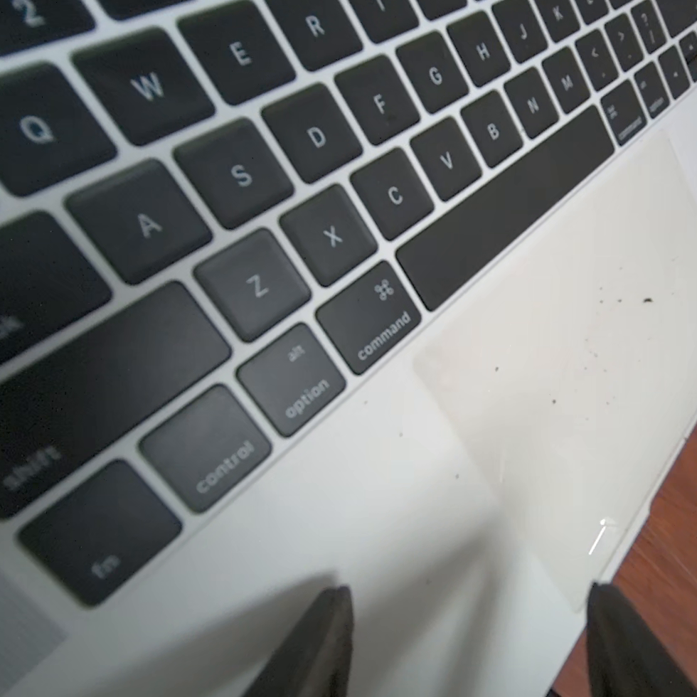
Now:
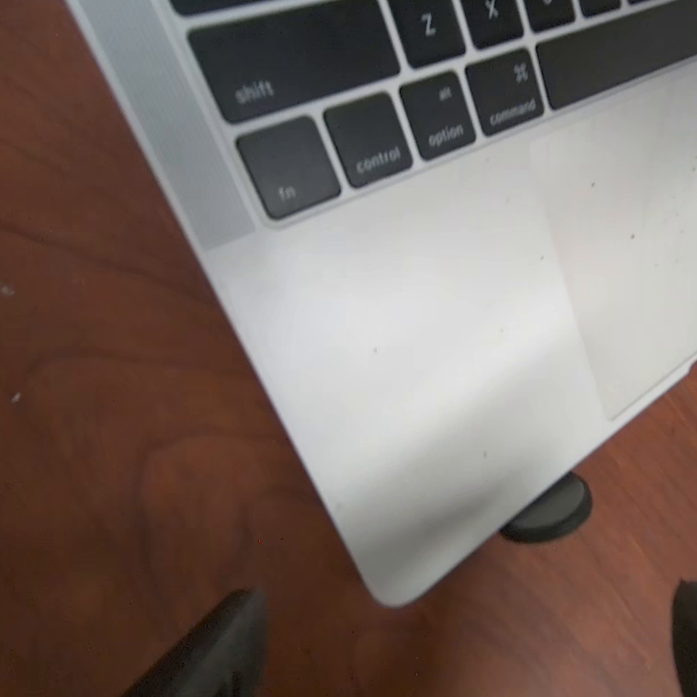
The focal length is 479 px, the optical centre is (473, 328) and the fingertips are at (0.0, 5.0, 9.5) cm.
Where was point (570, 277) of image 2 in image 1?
[495, 478]
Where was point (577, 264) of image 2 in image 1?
[499, 460]
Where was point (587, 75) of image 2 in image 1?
[461, 257]
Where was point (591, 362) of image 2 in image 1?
[542, 556]
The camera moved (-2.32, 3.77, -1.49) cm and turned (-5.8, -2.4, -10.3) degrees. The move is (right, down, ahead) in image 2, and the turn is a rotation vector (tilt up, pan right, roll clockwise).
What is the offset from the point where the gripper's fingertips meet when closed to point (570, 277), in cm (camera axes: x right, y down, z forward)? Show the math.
In image 1: (495, 478)
Lens distortion: small
Without the rotation = (495, 478) rotated by (5.8, 2.4, 10.3) degrees = (492, 430)
Disparity in y = 430 - 277 = 153 px
Pixels from centre = 430 - 328 = 102 px
Depth = (focal length * move down - pixels from centre * move ahead) / disparity = (479 * 3.77 - 102 * (-1.49)) / 153 = (1805.83 - (-151.98)) / 153 = 1957.81 / 153 = 12.8 cm
Right of the camera = (x - centre x) * depth / focal length = (570 - 473) * 12.8 / 479 = 2.6 cm
Down from the camera = (y - centre y) * depth / focal length = (277 - 328) * 12.8 / 479 = -1.4 cm
Offset = (right, down, depth) - fingertips = (2.6, -1.4, 12.8) - (0.0, 5.0, 9.5) = (2.6, -6.4, 3.3) cm
Between the fingers? no
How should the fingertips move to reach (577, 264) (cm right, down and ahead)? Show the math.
In image 1: (499, 460)
Lens distortion: small
Without the rotation = (499, 460) rotated by (5.8, 2.4, 10.3) degrees = (499, 414)
Disparity in y = 414 - 264 = 150 px
Pixels from centre = 414 - 328 = 86 px
Depth = (focal length * move down - pixels from centre * move ahead) / disparity = (479 * 3.77 - 86 * (-1.49)) / 150 = (1805.83 - (-128.14)) / 150 = 1933.97 / 150 = 12.9 cm
Right of the camera = (x - centre x) * depth / focal length = (577 - 473) * 12.9 / 479 = 2.8 cm
Down from the camera = (y - centre y) * depth / focal length = (264 - 328) * 12.9 / 479 = -1.7 cm
Offset = (right, down, depth) - fingertips = (2.8, -1.7, 12.9) - (0.0, 5.0, 9.5) = (2.8, -6.7, 3.4) cm
Between the fingers? no
